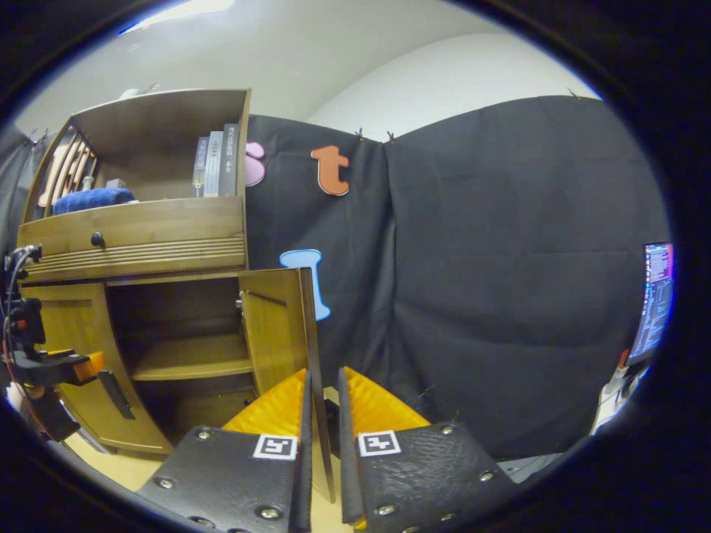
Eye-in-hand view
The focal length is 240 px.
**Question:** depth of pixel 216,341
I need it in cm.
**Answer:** 55.9

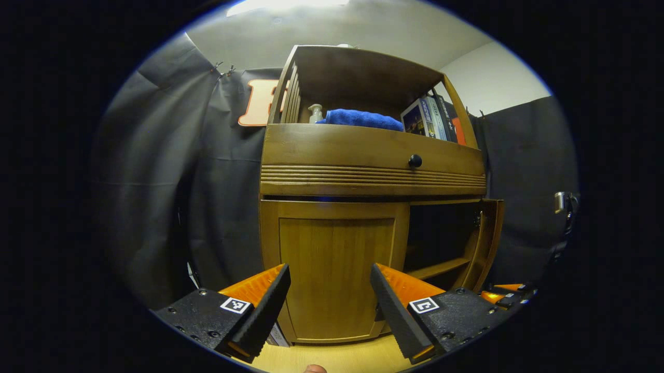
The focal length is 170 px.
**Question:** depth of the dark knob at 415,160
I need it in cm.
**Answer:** 27.3

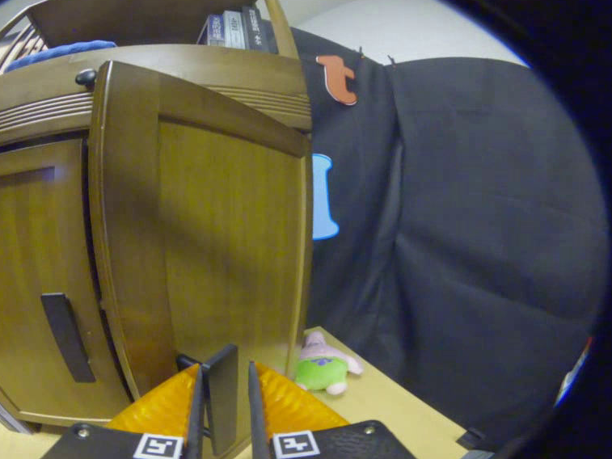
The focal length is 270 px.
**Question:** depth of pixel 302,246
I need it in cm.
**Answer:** 35.8

